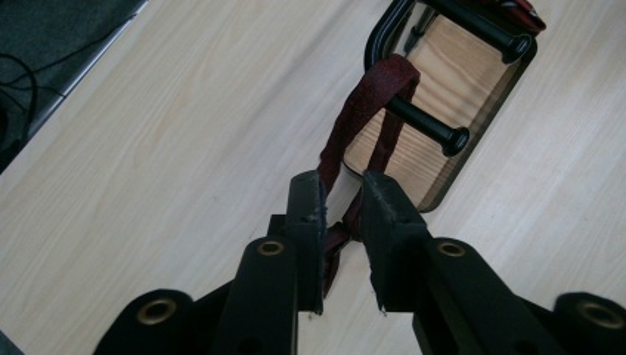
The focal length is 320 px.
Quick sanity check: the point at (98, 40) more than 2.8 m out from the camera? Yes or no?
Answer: no
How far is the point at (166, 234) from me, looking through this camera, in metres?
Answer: 0.32 m
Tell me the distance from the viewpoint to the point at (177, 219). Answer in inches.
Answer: 13 in
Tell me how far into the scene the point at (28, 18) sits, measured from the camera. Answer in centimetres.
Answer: 121 cm
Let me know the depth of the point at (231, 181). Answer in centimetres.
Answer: 32 cm
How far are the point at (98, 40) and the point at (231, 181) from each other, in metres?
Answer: 1.22 m
